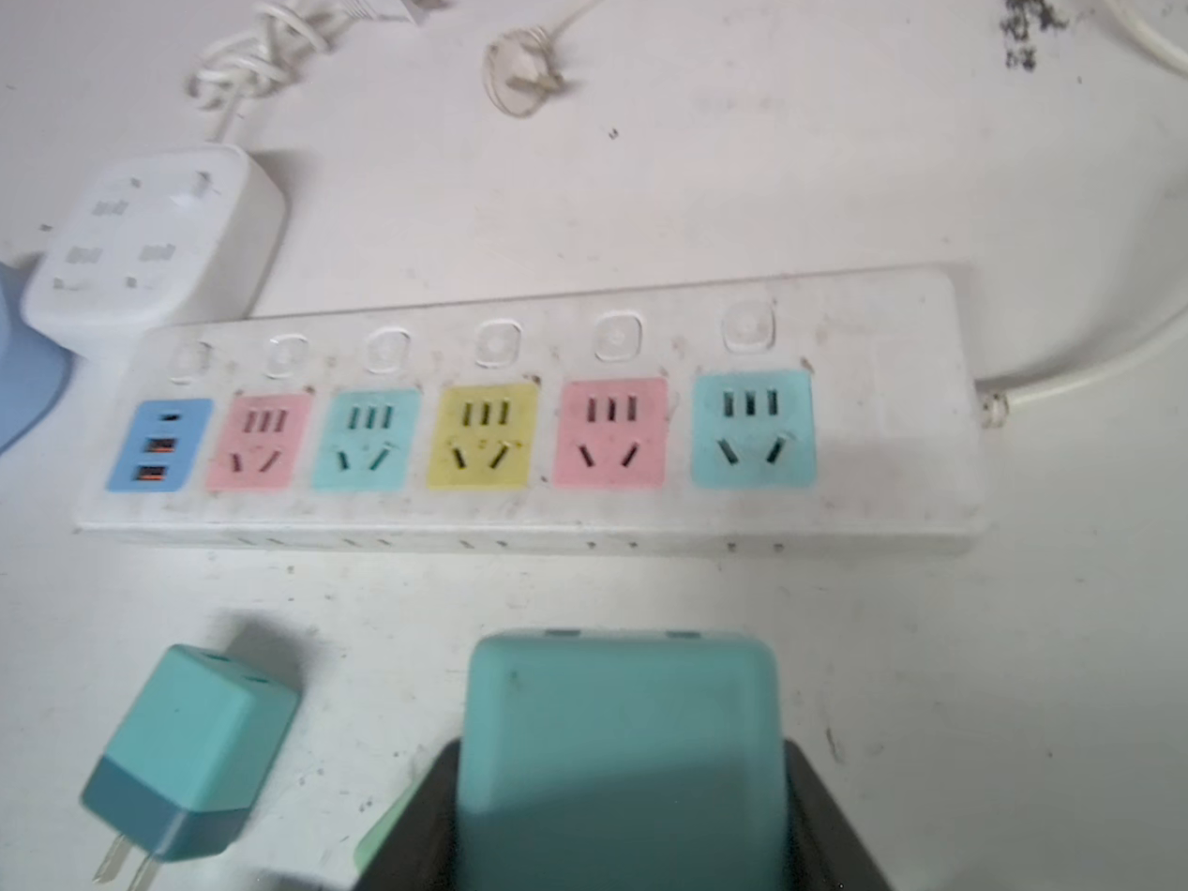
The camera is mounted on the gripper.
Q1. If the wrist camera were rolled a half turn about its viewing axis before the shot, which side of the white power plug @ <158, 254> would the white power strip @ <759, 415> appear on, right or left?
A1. left

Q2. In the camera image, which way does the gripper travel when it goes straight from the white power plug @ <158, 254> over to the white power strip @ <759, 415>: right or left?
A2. right

